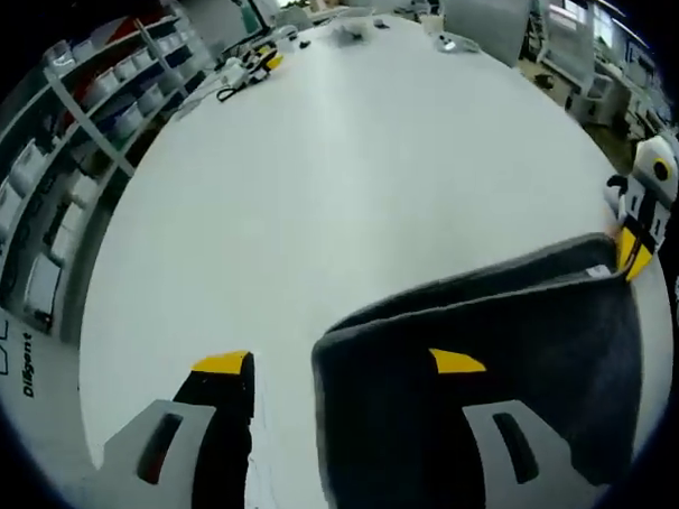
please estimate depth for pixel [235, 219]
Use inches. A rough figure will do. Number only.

11

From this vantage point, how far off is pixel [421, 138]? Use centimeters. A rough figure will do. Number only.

27

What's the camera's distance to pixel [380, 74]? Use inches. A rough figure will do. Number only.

15

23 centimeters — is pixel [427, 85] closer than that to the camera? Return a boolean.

false

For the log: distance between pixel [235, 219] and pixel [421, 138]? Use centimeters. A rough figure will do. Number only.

26

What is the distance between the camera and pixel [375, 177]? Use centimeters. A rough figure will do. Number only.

26

